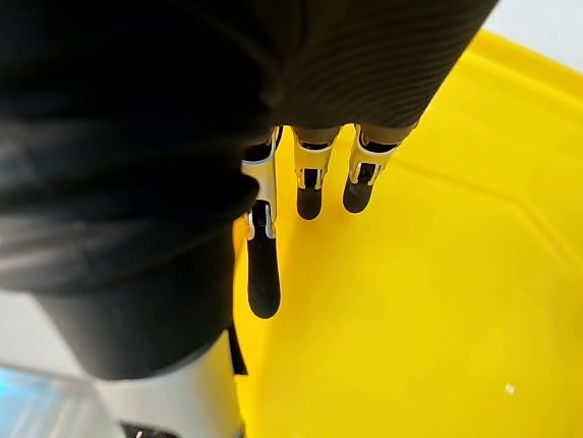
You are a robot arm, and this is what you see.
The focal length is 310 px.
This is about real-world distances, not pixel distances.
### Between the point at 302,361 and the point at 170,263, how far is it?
15.0 cm.

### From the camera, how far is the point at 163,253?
5.2 cm.

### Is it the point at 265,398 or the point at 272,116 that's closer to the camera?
The point at 272,116.

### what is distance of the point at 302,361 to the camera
17.9 cm.

